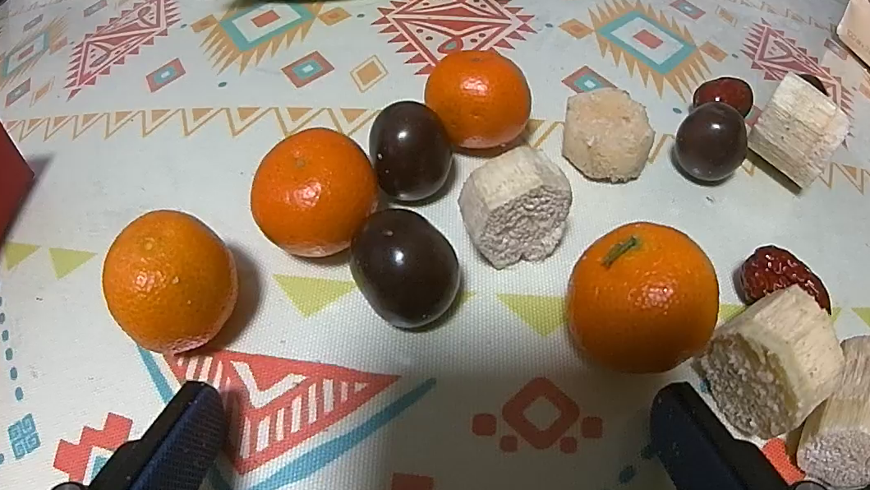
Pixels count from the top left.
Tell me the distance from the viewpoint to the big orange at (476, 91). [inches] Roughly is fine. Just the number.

6

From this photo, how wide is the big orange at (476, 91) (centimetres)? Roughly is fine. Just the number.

3

